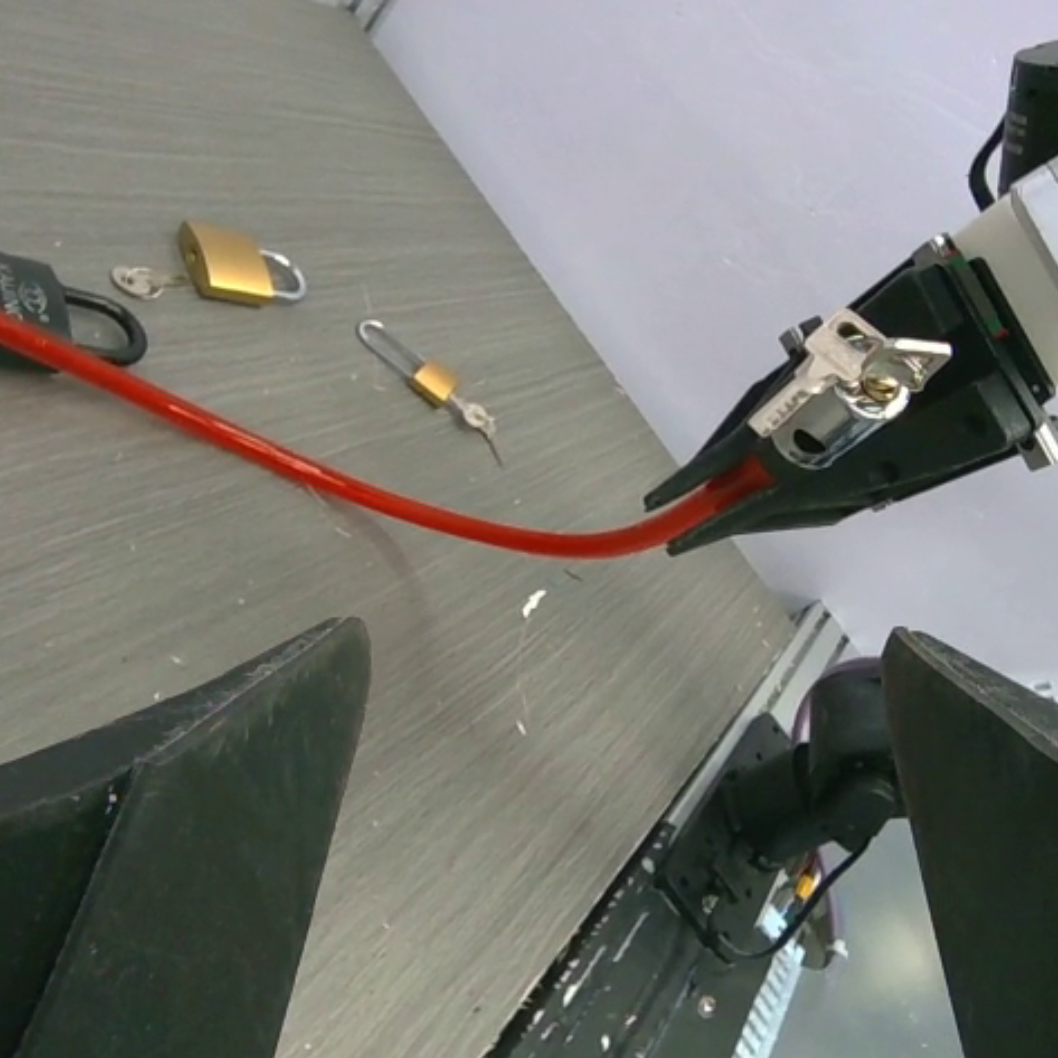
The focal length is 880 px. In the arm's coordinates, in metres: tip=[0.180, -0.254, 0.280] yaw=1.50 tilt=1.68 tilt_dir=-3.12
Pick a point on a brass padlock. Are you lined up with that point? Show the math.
Brass padlock: pixel (229, 269)
Spot straight below the gripper: (70, 1040)
Error right in the picture ≈ -0.097 m (measured parallel to the ground, though from here the point appears right of the landing spot)
Error up in the picture ≈ 0.368 m
Picture right, in the arm's axes = (cos(yaw), sin(yaw)) = (cos(1.50), sin(1.50)) = (0.071, 0.997)
Picture up, in the arm's axes = (-sin(yaw), cos(yaw)) = (-0.997, 0.071)
Move = error right × picture right + error up × picture up = -0.097 × (0.071, 0.997) + 0.368 × (-0.997, 0.071) = (-0.374, -0.071) m
New position = tip + move = (0.180, -0.254) + (-0.374, -0.071) = (-0.194, -0.325) m
Length of the move = √((-0.374)² + (-0.071)²) = 0.381 m
Lined up (within 0.02 m)? 0.381 ≥ 0.02, so no
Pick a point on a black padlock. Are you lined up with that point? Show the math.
Black padlock: pixel (21, 285)
Spot straight below the gripper: (70, 1040)
Error right in the picture ≈ -0.157 m
Error up in the picture ≈ 0.259 m
Picture right, in the arm's axes = (cos(yaw), sin(yaw)) = (cos(1.50), sin(1.50)) = (0.071, 0.997)
Picture up, in the arm's axes = (-sin(yaw), cos(yaw)) = (-0.997, 0.071)
Move = error right × picture right + error up × picture up = -0.157 × (0.071, 0.997) + 0.259 × (-0.997, 0.071) = (-0.269, -0.138) m
New position = tip + move = (0.180, -0.254) + (-0.269, -0.138) = (-0.089, -0.392) m
Length of the move = √((-0.269)² + (-0.138)²) = 0.302 m
Lined up (within 0.02 m)? 0.302 ≥ 0.02, so no
